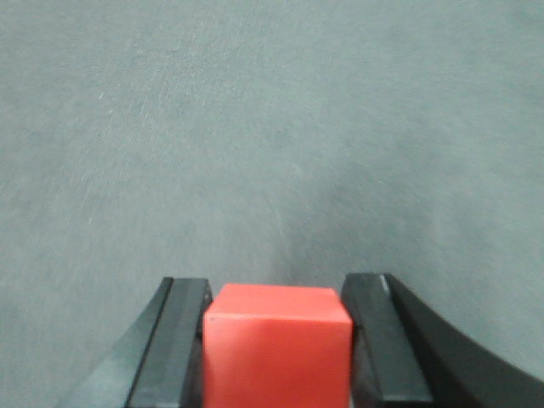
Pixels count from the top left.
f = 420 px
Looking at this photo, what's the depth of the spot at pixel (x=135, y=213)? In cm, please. 30.0 cm.
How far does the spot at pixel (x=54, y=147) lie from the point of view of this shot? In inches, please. 12.5 in.
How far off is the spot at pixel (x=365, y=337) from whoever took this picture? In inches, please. 3.4 in.
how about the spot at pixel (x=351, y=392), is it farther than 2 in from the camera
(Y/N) Y.
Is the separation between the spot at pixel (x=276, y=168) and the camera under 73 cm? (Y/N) Y.
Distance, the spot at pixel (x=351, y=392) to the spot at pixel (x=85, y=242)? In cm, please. 24.4 cm.
